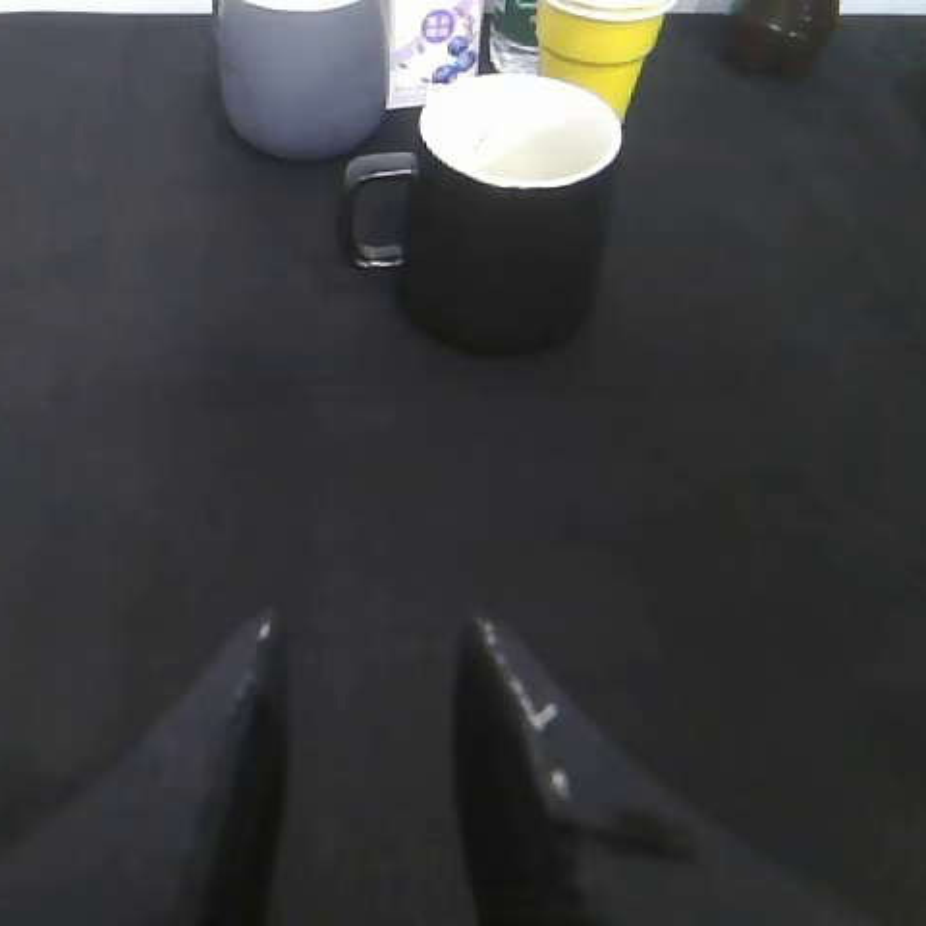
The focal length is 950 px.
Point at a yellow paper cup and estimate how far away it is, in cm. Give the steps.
Location: (583, 33)
Edge pixels: (537, 31), (658, 31)
Span in pixels = 658 − 537 = 121 px
Real span ≈ 6.0 cm
Distance from the camera = focal length × real span ÷ span in pixels = 950 × 6.0 ÷ 121 = 47.1 cm
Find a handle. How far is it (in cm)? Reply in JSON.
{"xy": [398, 164], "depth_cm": 39.5}
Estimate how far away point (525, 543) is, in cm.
34.5
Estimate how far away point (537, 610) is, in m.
0.33
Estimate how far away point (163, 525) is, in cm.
34.9
